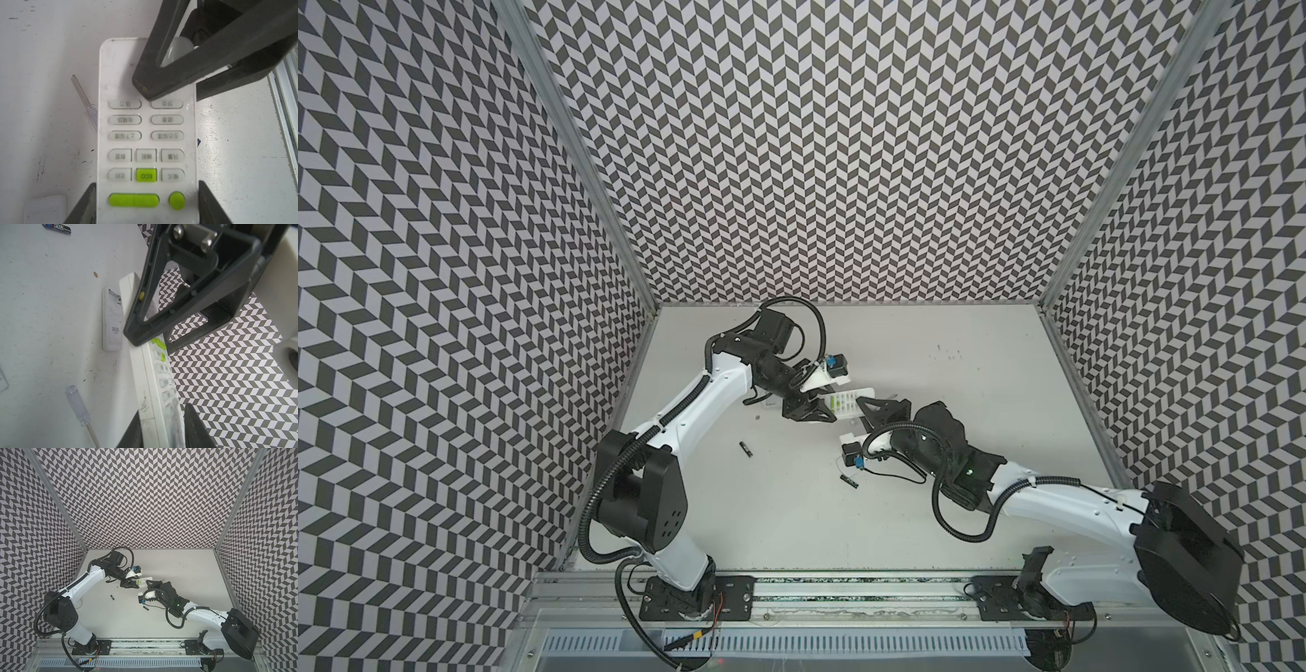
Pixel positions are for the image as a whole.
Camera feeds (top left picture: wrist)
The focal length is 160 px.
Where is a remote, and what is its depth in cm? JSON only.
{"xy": [145, 136], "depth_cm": 8.6}
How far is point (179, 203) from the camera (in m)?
0.08
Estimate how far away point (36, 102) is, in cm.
29.3
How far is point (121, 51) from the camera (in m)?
0.09
